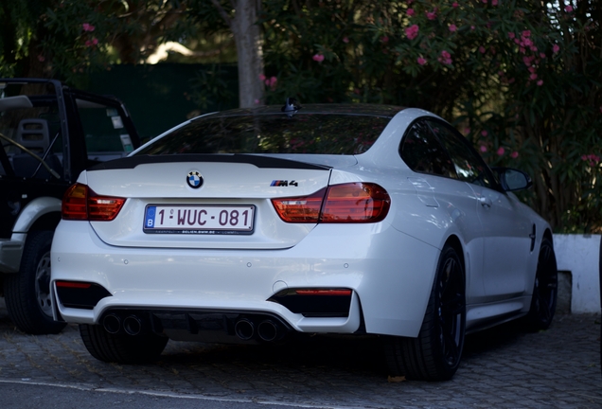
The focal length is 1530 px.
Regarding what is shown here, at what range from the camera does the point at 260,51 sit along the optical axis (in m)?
14.9

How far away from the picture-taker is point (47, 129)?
39.7 feet

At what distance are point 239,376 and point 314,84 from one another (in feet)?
24.1

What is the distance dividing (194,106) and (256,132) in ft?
34.1

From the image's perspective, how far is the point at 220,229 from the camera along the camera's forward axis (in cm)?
725

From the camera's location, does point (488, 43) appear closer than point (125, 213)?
No

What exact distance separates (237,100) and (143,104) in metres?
1.57

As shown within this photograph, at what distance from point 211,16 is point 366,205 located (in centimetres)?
922

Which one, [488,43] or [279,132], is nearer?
[279,132]

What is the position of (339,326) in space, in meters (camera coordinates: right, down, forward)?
(0.18, 0.56, 7.04)

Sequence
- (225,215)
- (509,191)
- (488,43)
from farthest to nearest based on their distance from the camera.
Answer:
(488,43) → (509,191) → (225,215)

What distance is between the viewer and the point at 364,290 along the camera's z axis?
23.0 feet

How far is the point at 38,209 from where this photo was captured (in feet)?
36.1

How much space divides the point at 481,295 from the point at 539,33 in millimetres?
4610

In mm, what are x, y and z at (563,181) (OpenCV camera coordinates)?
(2615, -231, 15233)

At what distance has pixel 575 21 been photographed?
14216 mm

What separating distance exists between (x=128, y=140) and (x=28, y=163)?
1.86 metres

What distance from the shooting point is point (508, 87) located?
15.3 metres

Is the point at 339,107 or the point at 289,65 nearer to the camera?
the point at 339,107

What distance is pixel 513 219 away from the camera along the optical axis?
34.0 feet

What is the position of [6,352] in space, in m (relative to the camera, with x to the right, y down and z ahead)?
(-1.88, 0.95, 9.78)

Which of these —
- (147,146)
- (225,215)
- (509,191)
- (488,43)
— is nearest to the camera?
(225,215)

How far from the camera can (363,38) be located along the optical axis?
1519 cm
